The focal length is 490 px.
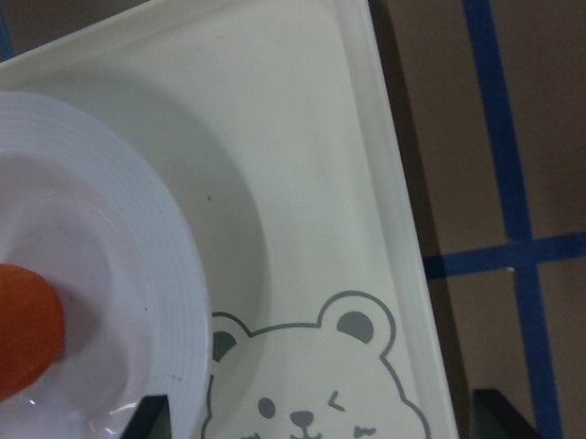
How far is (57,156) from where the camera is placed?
23.9 centimetres

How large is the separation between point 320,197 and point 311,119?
3.5cm

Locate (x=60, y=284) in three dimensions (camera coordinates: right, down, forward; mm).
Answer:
(-130, 36, 272)

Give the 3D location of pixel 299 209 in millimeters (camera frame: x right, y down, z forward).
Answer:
(3, -4, 228)

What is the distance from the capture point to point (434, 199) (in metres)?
0.21

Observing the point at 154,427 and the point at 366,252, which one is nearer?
the point at 154,427

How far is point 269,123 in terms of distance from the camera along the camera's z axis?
228 millimetres

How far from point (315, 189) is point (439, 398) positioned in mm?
107

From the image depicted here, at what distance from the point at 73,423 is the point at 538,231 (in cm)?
26.2

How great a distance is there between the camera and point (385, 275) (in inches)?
8.61

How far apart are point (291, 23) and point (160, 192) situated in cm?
9.7

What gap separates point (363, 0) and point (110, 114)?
5.41 inches

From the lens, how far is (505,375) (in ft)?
0.68

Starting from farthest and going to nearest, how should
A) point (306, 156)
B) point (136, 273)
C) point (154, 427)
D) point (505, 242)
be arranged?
point (136, 273), point (306, 156), point (505, 242), point (154, 427)

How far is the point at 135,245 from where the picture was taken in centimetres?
25.3

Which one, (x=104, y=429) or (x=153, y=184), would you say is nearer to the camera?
(x=153, y=184)

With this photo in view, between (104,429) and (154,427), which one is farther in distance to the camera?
(104,429)

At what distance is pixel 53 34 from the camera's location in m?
0.26

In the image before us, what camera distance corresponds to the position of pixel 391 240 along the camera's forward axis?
215mm

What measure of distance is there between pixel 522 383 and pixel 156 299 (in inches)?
6.58

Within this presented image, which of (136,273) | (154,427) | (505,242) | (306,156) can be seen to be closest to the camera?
(154,427)

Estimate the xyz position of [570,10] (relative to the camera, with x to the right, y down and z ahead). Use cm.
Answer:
(10.6, -8.0, 18.9)

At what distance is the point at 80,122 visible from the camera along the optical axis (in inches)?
9.08
